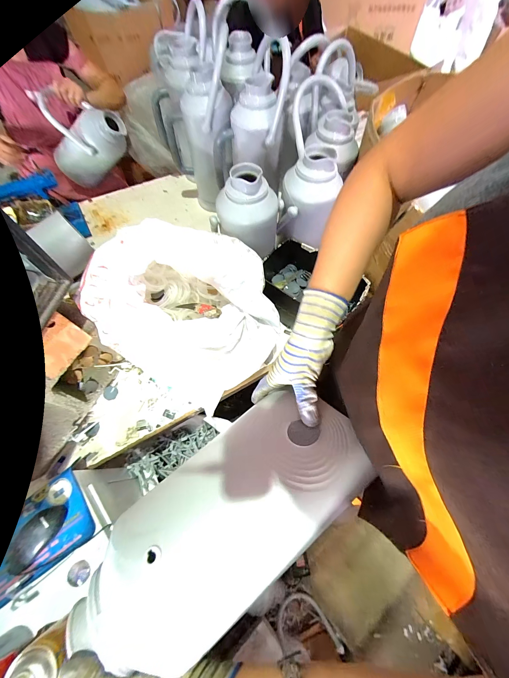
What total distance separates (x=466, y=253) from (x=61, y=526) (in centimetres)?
78.1

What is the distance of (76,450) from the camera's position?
2.127ft

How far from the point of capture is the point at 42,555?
497mm

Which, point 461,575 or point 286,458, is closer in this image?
point 461,575

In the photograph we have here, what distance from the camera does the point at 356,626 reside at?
1.020 meters

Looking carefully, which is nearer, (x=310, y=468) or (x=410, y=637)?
(x=310, y=468)

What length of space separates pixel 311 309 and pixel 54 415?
2.393 feet

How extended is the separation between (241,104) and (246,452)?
910 millimetres

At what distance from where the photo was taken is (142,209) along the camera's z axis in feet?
3.520

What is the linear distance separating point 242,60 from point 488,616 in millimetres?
1298

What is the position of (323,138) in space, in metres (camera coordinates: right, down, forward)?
(0.196, -0.565, 0.712)

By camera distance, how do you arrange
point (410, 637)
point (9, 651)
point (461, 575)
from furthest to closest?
point (410, 637) > point (9, 651) > point (461, 575)

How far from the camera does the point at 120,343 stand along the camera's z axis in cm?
58.3

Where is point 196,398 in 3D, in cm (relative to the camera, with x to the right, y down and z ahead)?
(-16.1, 16.6, 69.9)

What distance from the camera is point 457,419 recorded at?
135 millimetres

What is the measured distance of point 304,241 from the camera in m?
0.753

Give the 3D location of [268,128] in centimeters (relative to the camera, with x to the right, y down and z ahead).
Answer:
(4.1, -63.6, 76.1)

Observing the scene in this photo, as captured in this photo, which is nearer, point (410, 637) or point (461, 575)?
point (461, 575)

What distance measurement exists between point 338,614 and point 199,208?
1.790m

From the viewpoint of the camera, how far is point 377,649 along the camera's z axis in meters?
0.985

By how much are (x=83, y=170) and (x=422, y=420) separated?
133.9cm

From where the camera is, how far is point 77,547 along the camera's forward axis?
502 mm

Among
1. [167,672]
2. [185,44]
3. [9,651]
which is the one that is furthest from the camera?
[185,44]
